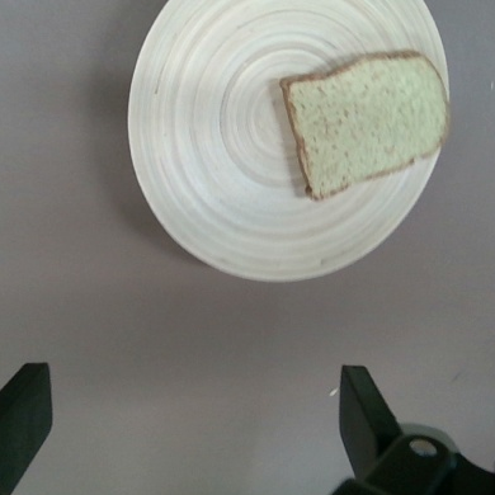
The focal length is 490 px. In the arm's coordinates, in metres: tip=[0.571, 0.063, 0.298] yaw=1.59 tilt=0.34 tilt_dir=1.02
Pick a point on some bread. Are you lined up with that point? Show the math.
Bread: pixel (369, 117)
Spot straight below the gripper: (117, 192)
Error right in the picture ~ 0.231 m
Error up in the picture ~ 0.062 m
Picture right, in the arm's axes = (cos(yaw), sin(yaw)) = (cos(1.59), sin(1.59)) = (-0.019, 1.000)
Picture up, in the arm's axes = (-sin(yaw), cos(yaw)) = (-1.000, -0.019)
Move = error right * picture right + error up * picture up = 0.231 * (-0.019, 1.000) + 0.062 * (-1.000, -0.019) = (-0.066, 0.230) m
Target = tip + move = (0.571, 0.063) + (-0.066, 0.230) = (0.505, 0.293) m
Distance to move = sqrt((-0.066)**2 + 0.230**2) = 0.239 m
Lined up (within 0.02 m)? 0.239 >= 0.02, so no
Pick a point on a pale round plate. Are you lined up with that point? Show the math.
Pale round plate: pixel (291, 3)
Spot straight below the gripper: (117, 192)
Error right in the picture ~ 0.157 m
Error up in the picture ~ 0.161 m
Picture right, in the arm's axes = (cos(yaw), sin(yaw)) = (cos(1.59), sin(1.59)) = (-0.019, 1.000)
Picture up, in the arm's axes = (-sin(yaw), cos(yaw)) = (-1.000, -0.019)
Move = error right * picture right + error up * picture up = 0.157 * (-0.019, 1.000) + 0.161 * (-1.000, -0.019) = (-0.164, 0.154) m
Target = tip + move = (0.571, 0.063) + (-0.164, 0.154) = (0.407, 0.217) m
Distance to move = sqrt((-0.164)**2 + 0.154**2) = 0.225 m
Lined up (within 0.02 m)? 0.225 >= 0.02, so no
